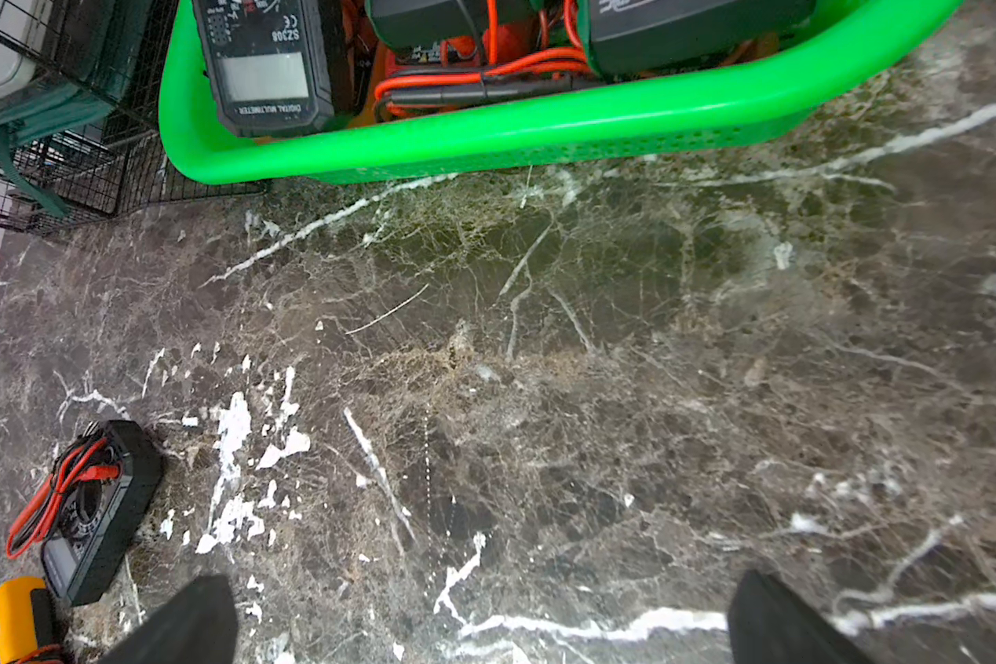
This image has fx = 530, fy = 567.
Input: Suppose the gripper extends 10 cm forward. Do the fingertips end up short of the point level with the black multimeter near 279,71? Yes or no?
Output: yes
Input: Sideways direction to move the gripper away from the black multimeter near 279,71?
Output: right
Input: Which way in the image should the gripper move, vertically, to back off from the black multimeter near 279,71? Reply with up or down.
Output: down
